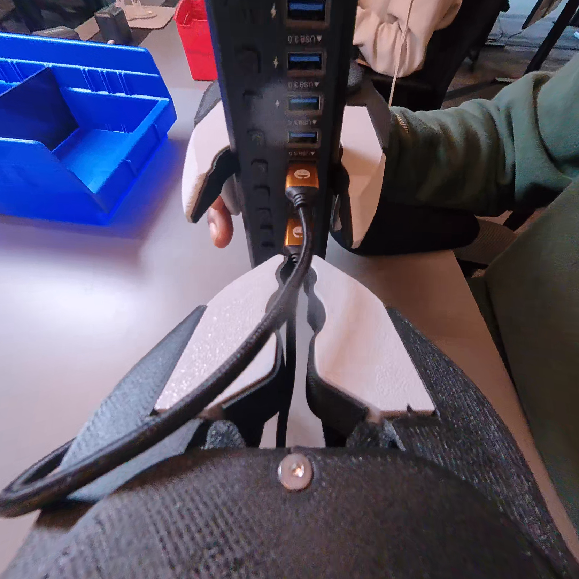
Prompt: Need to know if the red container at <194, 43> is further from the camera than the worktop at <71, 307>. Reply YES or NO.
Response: YES.

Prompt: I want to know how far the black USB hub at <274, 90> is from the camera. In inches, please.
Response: 4.2 inches.

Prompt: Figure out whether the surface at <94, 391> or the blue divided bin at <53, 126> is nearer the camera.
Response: The surface at <94, 391>.

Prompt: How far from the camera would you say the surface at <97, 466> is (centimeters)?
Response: 5.5 centimeters.

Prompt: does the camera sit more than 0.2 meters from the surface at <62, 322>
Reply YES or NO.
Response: YES.

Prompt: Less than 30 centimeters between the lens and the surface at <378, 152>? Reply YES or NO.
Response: YES.

